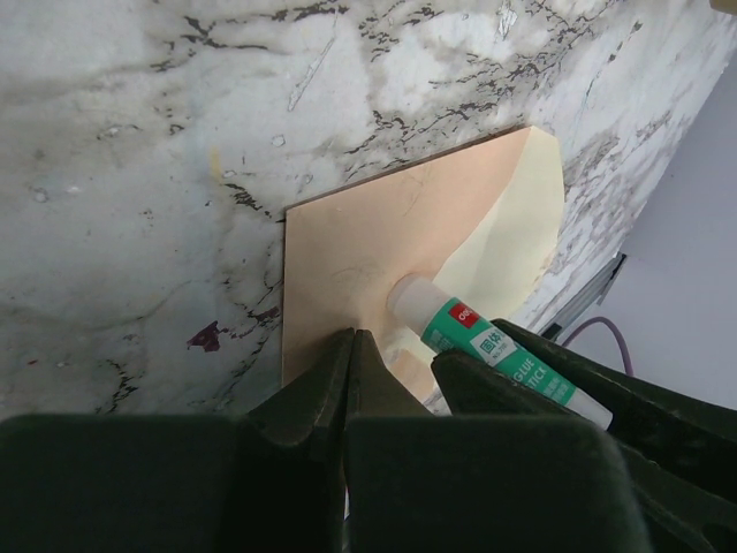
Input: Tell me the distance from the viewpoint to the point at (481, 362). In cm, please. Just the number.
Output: 14.1
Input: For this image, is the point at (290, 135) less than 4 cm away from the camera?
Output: No
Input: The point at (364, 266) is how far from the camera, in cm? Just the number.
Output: 13.5
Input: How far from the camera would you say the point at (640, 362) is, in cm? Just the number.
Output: 68.5
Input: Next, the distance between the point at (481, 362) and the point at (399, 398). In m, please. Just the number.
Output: 0.061
